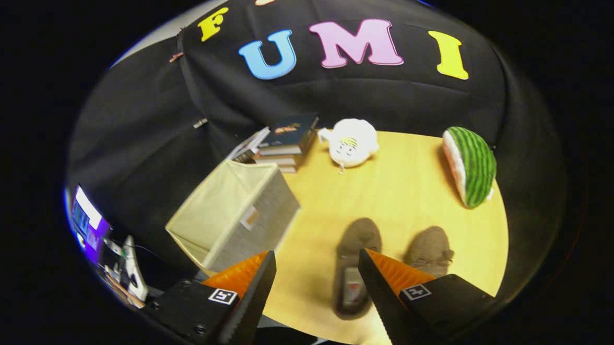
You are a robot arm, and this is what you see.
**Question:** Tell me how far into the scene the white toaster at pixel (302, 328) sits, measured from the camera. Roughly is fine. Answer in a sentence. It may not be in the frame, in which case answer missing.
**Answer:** missing

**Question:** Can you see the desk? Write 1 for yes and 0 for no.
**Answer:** 1

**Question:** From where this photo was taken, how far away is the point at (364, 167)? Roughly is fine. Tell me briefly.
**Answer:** Maybe 506 mm.

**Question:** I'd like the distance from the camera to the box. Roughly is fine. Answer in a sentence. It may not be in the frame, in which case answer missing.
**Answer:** It's roughly 253 mm from the lens.

